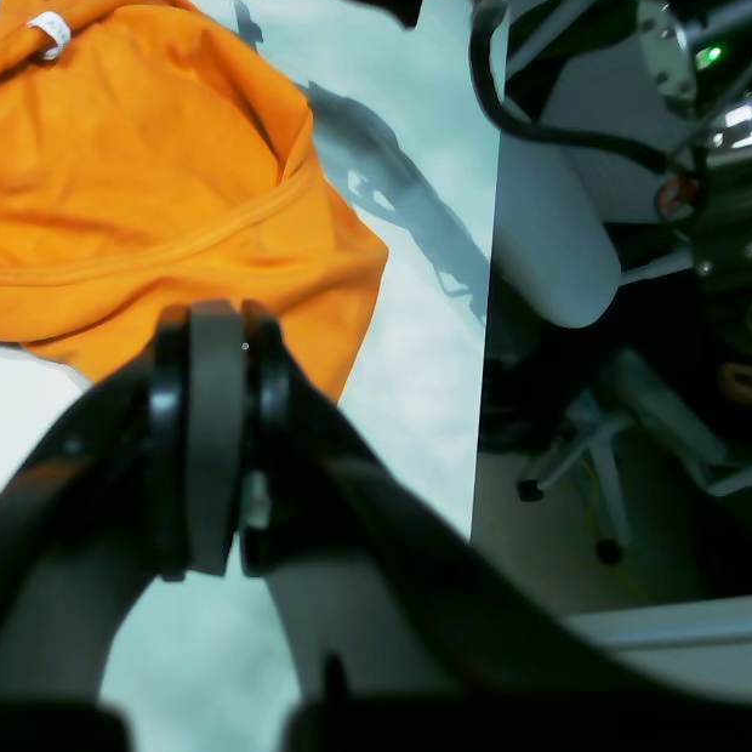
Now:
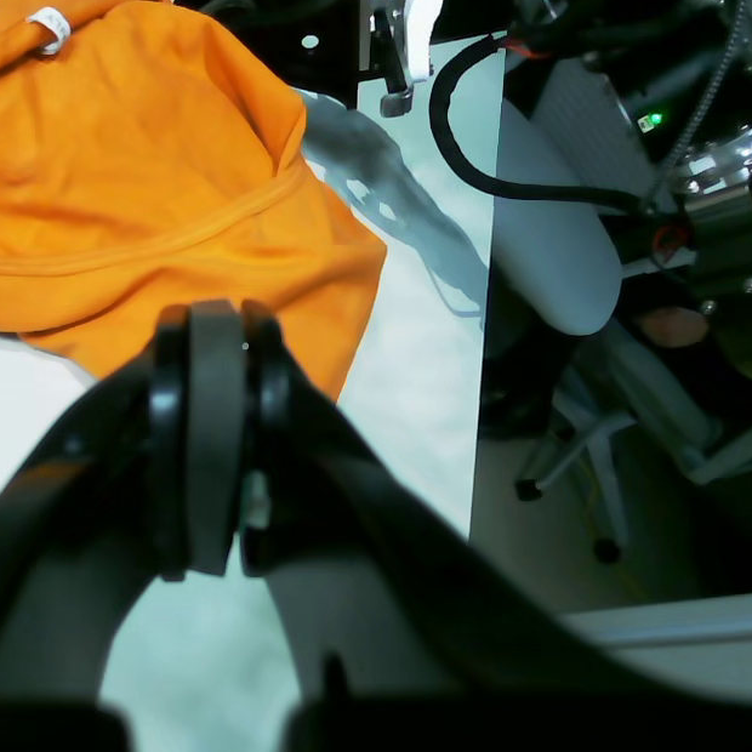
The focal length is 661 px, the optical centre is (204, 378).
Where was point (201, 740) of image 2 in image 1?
[201, 742]
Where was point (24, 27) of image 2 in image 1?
[25, 32]
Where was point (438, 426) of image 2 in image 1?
[439, 428]
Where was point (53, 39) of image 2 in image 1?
[53, 44]
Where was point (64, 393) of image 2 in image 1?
[64, 396]
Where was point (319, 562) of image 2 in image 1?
on the gripper
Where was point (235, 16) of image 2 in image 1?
moved
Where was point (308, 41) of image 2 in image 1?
moved
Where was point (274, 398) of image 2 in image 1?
on the gripper
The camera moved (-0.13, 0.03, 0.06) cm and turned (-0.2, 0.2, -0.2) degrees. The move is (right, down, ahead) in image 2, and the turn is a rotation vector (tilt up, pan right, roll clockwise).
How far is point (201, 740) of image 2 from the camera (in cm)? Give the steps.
Same point in image 1: (201, 742)
Lens distortion: small
Without the rotation = (201, 742) rotated by (0.2, -0.2, 0.2) degrees = (197, 739)
Disparity in x = 197 - 201 = -4 px, too small to triangulate
Depth by eye: about 20.9 cm
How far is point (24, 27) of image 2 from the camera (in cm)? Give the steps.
Same point in image 1: (25, 32)
Lens distortion: small
Without the rotation = (25, 32) rotated by (0.2, -0.2, 0.2) degrees = (23, 28)
Disparity in x = 23 - 24 = -1 px, too small to triangulate
Depth by eye: about 25.1 cm
